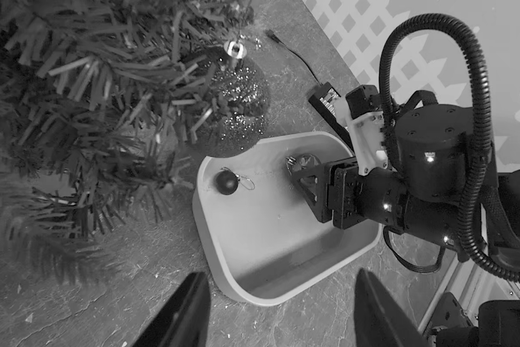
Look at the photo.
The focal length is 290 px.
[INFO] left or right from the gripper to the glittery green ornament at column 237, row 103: left
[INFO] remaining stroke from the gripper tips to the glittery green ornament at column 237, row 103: 5 centimetres
